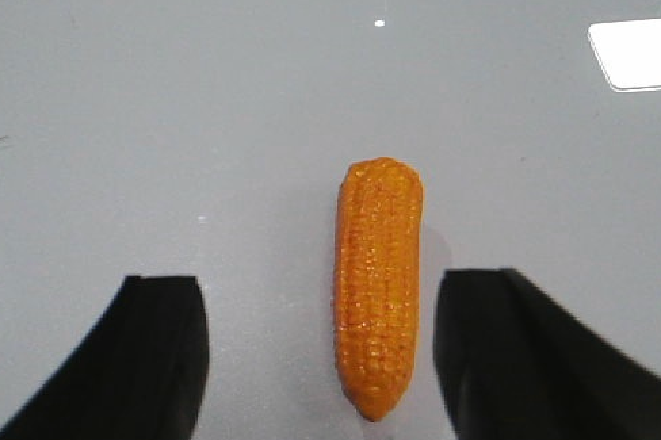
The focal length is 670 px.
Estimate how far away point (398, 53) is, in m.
0.49
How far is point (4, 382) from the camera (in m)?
0.34
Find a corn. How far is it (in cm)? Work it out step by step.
Location: (382, 190)
Opposite edges: (371, 420), (381, 157)
Size in pixels = √((381 − 371)² + (420 − 157)²) = 263 px
Physical size ≈ 13.4 cm
Depth = focal length × physical size / size in pixels = 670 × 13.4 / 263 = 34.1 cm
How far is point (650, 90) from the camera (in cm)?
43.9
